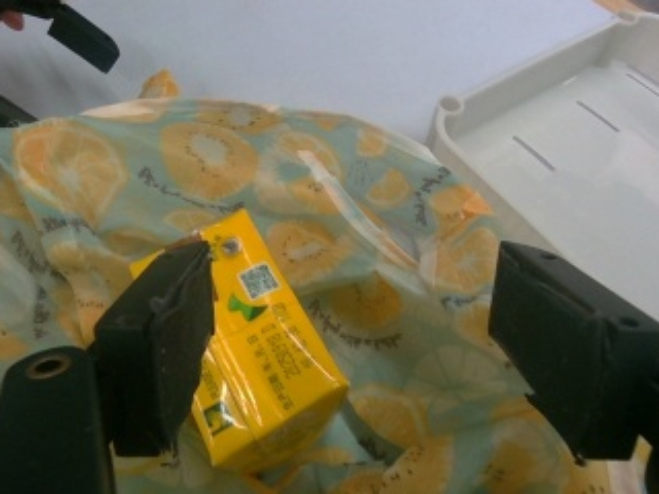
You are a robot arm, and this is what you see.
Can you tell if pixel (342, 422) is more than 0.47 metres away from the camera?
No.
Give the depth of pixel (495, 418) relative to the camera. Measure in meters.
Approx. 0.154 metres.
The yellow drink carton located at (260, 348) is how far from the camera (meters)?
Approx. 0.120 metres.
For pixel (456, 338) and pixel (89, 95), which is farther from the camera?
Pixel (89, 95).
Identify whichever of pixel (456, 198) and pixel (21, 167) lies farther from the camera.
Pixel (456, 198).
